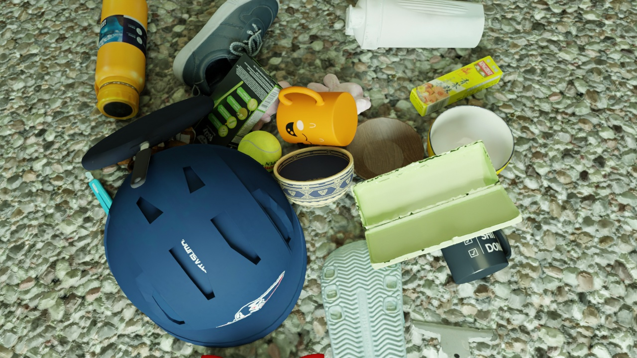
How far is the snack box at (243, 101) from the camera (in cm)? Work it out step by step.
Edges: (258, 64), (194, 142)
Physical size ~ 15.5 cm
Size in pixels = sqrt((258 - 194)**2 + (142 - 64)**2) = 101 px
Focal length ~ 460 px
Depth = focal length * physical size / size in pixels = 460 * 15.5 / 101 = 70.6 cm
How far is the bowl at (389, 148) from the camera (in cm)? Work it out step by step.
Edges: (353, 158), (418, 134)
Physical size ~ 10.6 cm
Size in pixels = sqrt((418 - 353)**2 + (158 - 134)**2) = 69 px
Depth = focal length * physical size / size in pixels = 460 * 10.6 / 69 = 70.7 cm
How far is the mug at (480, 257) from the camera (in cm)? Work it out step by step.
Edges: (448, 268), (510, 246)
Physical size ~ 8.7 cm
Size in pixels = sqrt((510 - 448)**2 + (268 - 246)**2) = 66 px
Depth = focal length * physical size / size in pixels = 460 * 8.7 / 66 = 60.6 cm
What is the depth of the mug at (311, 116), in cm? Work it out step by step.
Edges: (276, 116), (357, 116)
Physical size ~ 11.9 cm
Size in pixels = 357 - 276 = 81 px
Depth = focal length * physical size / size in pixels = 460 * 11.9 / 81 = 67.6 cm
